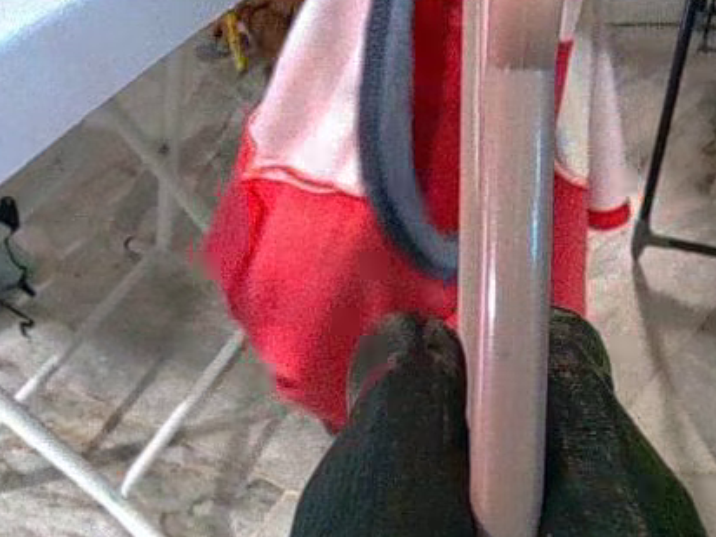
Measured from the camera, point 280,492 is 0.887 m away.
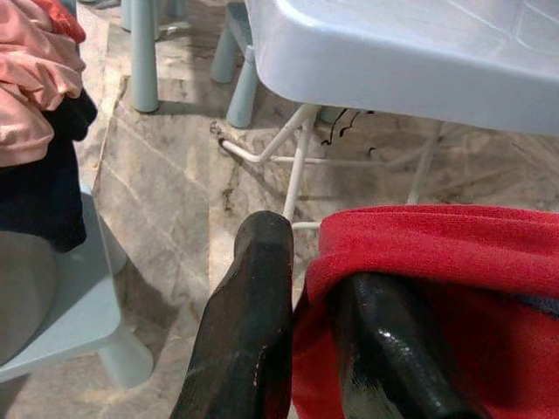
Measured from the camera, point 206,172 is 1.008 m away.
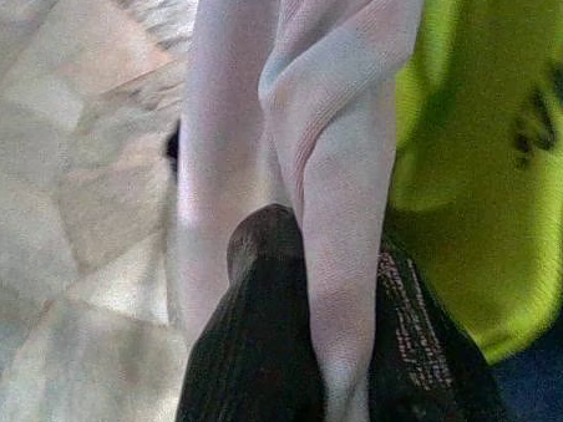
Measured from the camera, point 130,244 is 0.826 m away.
